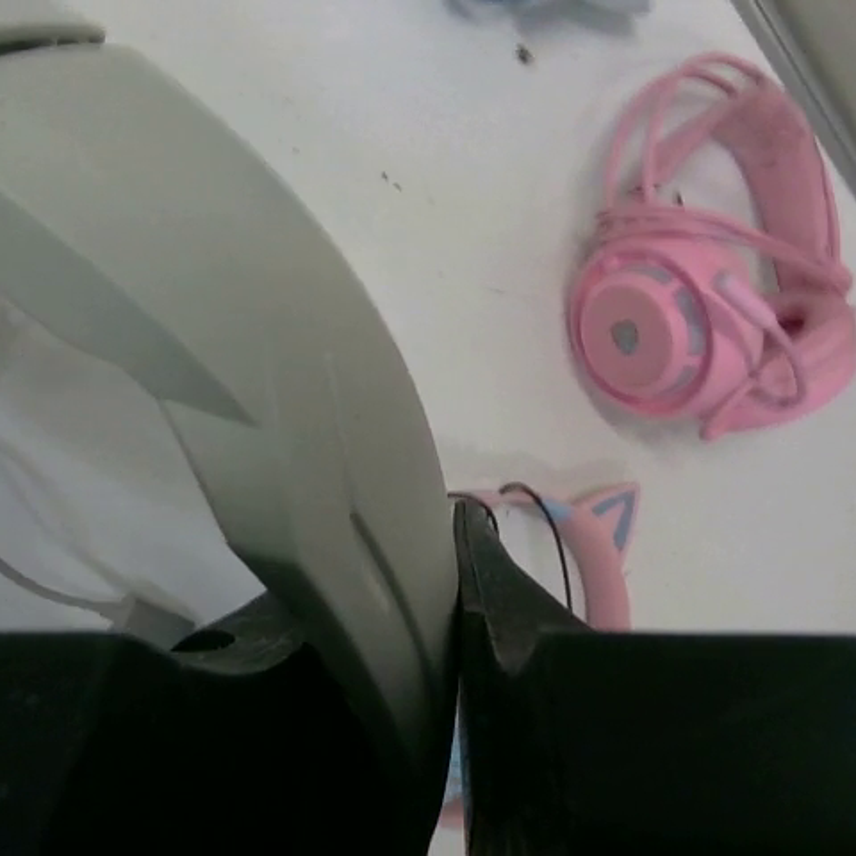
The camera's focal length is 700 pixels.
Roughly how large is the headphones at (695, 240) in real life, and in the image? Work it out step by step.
Actual span ~ 19.9 cm
Edges: (659, 77), (737, 430)
Apparent span = sqrt((737 - 659)**2 + (430 - 77)**2) = 362 px
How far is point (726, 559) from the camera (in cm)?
48.4
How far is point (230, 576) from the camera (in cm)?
34.1
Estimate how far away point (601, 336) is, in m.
0.37
